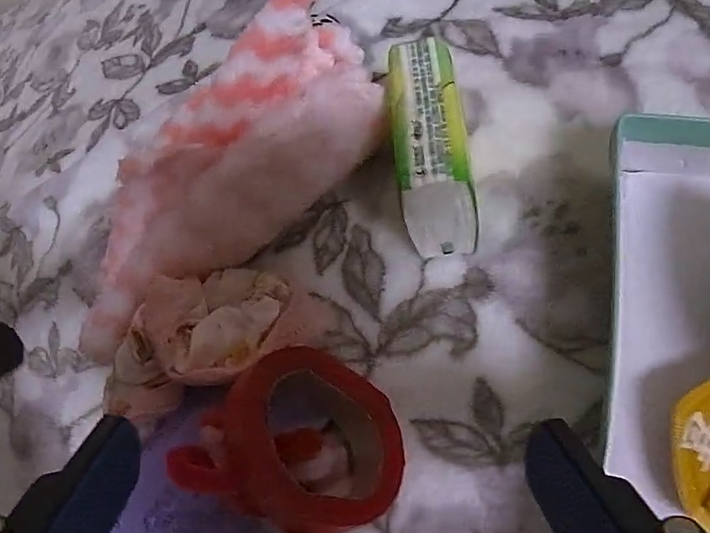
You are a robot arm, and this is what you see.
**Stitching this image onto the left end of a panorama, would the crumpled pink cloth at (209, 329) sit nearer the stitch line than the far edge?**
No.

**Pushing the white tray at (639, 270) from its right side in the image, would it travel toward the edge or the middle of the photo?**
The middle.

